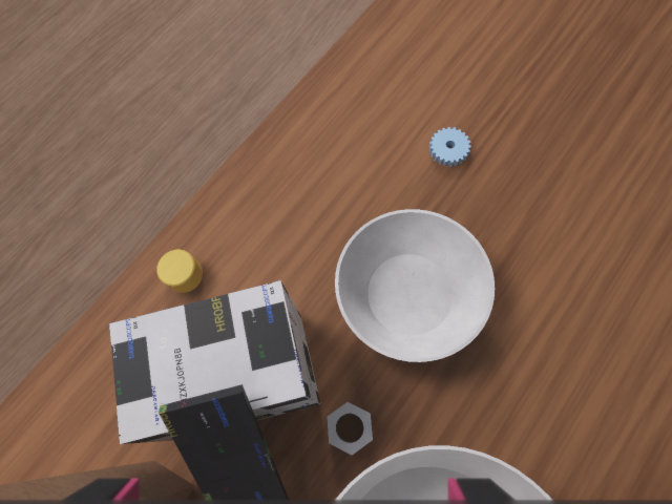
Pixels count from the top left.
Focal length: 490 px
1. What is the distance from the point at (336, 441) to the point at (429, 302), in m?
roughly 0.13 m
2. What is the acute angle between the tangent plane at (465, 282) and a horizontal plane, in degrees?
roughly 55°
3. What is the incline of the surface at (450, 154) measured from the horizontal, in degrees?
roughly 1°
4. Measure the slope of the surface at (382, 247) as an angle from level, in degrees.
roughly 55°
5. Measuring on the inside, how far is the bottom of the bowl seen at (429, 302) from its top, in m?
roughly 0.04 m
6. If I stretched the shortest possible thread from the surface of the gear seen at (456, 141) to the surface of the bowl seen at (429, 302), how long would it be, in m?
roughly 0.07 m
